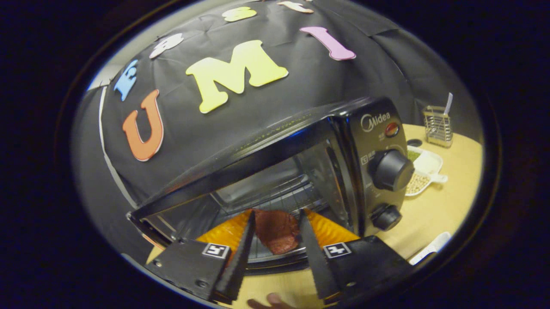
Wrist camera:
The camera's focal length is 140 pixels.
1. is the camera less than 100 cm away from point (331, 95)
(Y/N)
Y.
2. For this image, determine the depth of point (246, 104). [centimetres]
43.0 cm.
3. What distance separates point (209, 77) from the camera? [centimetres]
39.5 cm.
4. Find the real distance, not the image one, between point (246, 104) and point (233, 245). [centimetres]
45.7 cm.
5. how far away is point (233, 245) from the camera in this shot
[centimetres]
7.9 cm.
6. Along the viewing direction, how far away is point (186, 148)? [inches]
17.0 in.
